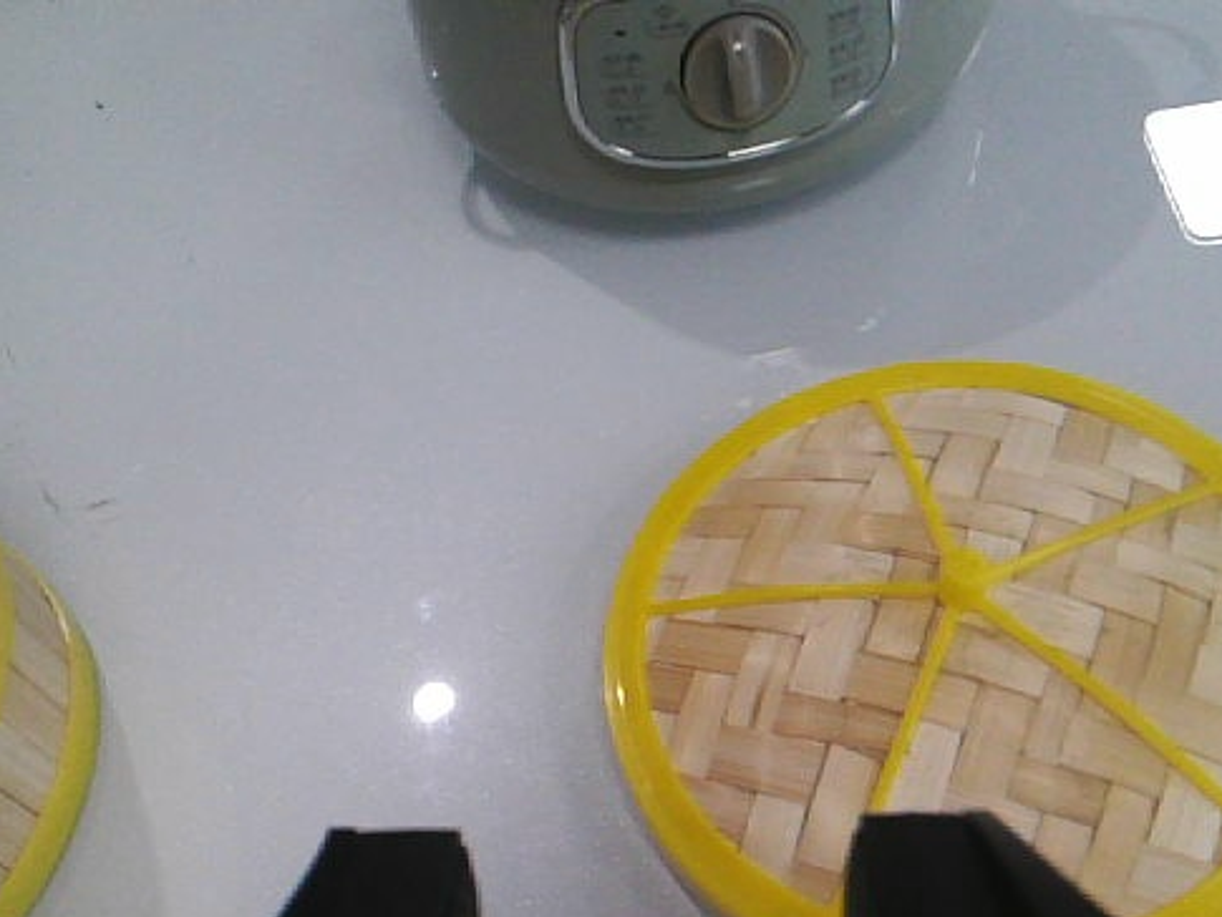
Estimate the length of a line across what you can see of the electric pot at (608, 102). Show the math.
Physical span ≈ 19.9 cm
Opposite edges: (444, 105), (936, 105)
Span in pixels = 936 - 444 = 492 px
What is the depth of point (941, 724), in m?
0.349
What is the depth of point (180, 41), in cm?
65.7
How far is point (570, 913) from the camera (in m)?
0.371
